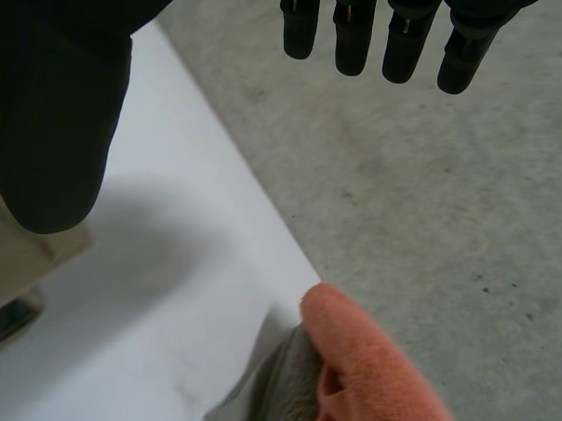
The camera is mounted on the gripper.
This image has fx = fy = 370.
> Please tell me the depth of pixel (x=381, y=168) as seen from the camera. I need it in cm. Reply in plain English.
Looks like 54.1 cm.
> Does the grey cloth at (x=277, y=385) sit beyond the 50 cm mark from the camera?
no
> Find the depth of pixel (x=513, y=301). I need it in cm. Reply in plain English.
54.5 cm.
